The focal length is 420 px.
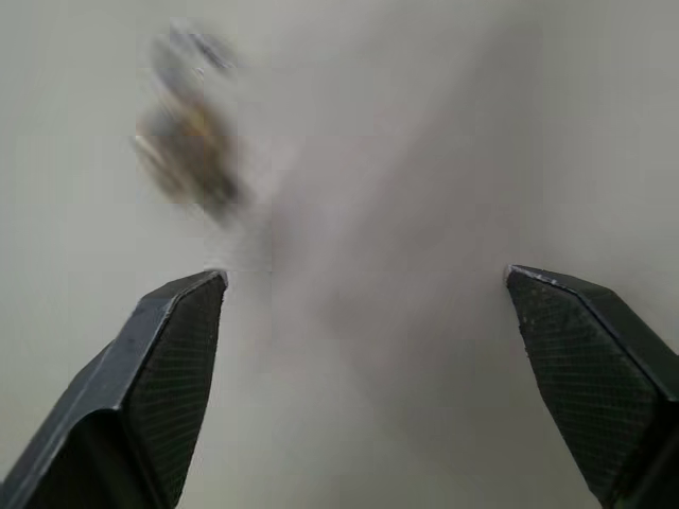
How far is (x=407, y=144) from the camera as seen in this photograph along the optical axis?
110 millimetres

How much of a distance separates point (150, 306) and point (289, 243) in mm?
51

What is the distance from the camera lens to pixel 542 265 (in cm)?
9.6

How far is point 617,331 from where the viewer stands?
0.214 feet

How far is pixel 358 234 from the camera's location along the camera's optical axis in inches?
4.39

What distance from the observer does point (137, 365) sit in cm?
6.0

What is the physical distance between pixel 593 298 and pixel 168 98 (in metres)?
0.12

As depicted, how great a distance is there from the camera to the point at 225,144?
12.4 centimetres

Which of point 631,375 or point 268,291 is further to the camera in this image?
point 268,291

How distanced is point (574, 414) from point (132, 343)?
0.247 ft

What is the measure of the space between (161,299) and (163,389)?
0.052 ft

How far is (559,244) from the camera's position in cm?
9.6

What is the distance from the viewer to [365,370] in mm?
103

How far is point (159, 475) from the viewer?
6.3 centimetres

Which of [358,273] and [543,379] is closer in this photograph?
[543,379]

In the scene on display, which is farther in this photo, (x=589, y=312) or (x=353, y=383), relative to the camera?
(x=353, y=383)

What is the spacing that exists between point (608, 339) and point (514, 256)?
36 millimetres

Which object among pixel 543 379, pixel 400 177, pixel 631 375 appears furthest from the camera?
pixel 400 177

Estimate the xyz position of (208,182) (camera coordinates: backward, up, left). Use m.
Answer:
(-0.124, 0.021, 0.037)

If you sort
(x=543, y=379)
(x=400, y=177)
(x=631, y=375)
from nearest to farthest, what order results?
(x=631, y=375)
(x=543, y=379)
(x=400, y=177)

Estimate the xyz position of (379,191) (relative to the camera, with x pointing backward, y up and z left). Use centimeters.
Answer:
(-11.1, 1.7, -1.2)

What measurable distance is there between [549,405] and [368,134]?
7.7cm

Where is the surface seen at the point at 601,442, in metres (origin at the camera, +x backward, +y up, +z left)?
(-0.066, -0.030, -0.043)
